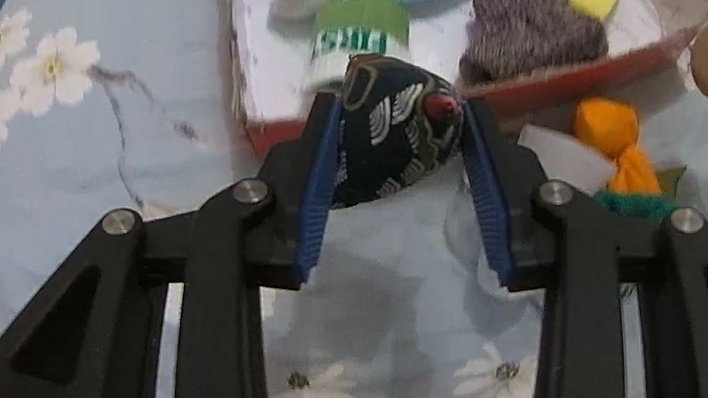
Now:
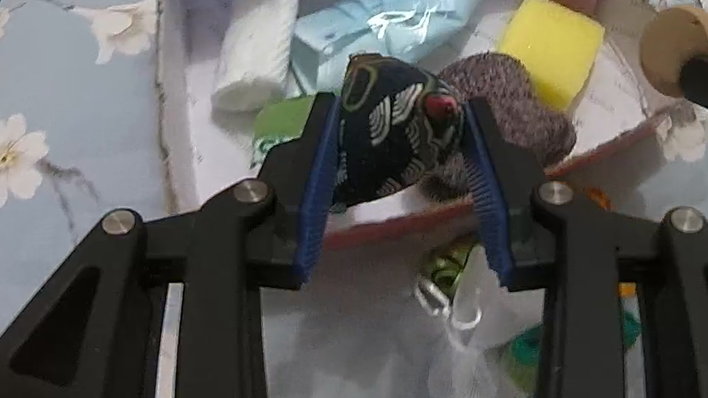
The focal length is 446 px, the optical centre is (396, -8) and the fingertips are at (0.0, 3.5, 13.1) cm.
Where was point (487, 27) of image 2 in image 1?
out of view
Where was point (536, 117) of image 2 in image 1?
[574, 17]
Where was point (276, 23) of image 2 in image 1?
out of view
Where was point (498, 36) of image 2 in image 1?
out of view
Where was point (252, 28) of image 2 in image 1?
out of view
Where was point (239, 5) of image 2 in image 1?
out of view
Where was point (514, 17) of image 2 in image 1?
out of view
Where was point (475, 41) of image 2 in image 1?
out of view
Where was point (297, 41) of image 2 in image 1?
out of view
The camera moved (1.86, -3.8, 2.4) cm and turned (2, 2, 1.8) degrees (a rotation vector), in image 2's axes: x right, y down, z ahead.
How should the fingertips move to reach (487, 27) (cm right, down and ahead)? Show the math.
Match in image 1: out of view, so can't triangulate
Depth ≈ 28.7 cm
Right of the camera = (x − centre x) × depth ÷ focal length = (487 − 396) × 28.7 ÷ 446 = 5.9 cm
Down from the camera = (y − centre y) × depth ÷ focal length = (27 − (-8)) × 28.7 ÷ 446 = 2.3 cm
Offset = (right, down, depth) − fingertips = (5.9, 2.3, 28.7) − (0.0, 3.5, 13.1) = (5.9, -1.2, 15.6) cm
Between the fingers? no
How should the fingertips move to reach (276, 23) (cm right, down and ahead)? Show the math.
Match in image 1: out of view, so can't triangulate
Depth ≈ 22.7 cm
Right of the camera ≈ -6.3 cm
Down from the camera ≈ 1.6 cm
Offset = (right, down, depth) − fingertips = (-6.3, 1.6, 22.7) − (0.0, 3.5, 13.1) = (-6.3, -1.9, 9.6) cm
Between the fingers? no
